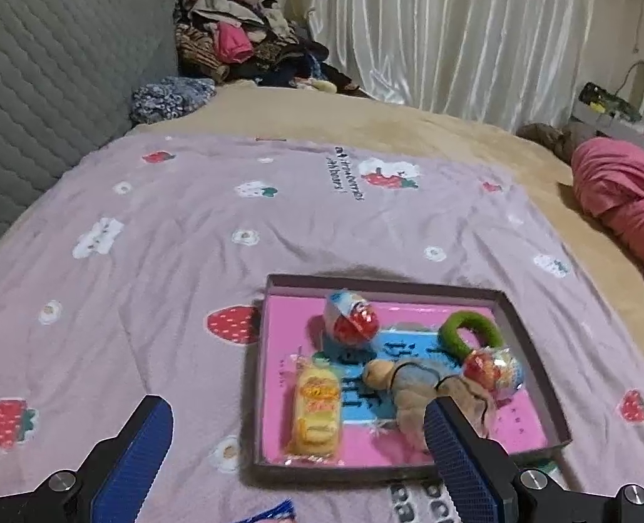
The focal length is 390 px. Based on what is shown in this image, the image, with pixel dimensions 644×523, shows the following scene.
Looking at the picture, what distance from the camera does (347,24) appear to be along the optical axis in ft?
6.89

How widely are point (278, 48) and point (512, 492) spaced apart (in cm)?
192.3

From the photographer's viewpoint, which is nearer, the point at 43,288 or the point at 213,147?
the point at 43,288

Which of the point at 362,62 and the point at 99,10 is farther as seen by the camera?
the point at 362,62

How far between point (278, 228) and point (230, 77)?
4.435 feet

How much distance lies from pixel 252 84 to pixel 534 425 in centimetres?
164.7

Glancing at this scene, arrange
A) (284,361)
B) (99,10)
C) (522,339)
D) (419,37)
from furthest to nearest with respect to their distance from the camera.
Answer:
(419,37), (99,10), (522,339), (284,361)

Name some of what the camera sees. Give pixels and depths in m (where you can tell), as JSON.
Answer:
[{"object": "green ring", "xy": [471, 332]}, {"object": "yellow snack cake", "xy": [318, 410], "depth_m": 0.303}, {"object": "shallow pink-lined tray", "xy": [268, 388], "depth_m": 0.345}, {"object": "tan pouch", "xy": [408, 388], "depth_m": 0.319}]

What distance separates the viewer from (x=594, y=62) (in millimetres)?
2306

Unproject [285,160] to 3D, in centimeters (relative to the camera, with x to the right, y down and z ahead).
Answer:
(-7.2, -20.6, 76.7)

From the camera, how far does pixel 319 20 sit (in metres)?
2.11

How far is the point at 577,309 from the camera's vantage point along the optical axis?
50.7 cm

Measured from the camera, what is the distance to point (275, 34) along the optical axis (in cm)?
166.3

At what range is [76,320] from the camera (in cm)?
36.1

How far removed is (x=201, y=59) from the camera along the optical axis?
142.1cm

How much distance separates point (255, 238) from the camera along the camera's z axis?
1.727ft

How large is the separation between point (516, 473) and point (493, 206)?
757 mm

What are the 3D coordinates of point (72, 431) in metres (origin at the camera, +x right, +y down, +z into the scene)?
(-0.215, 0.142, 0.259)
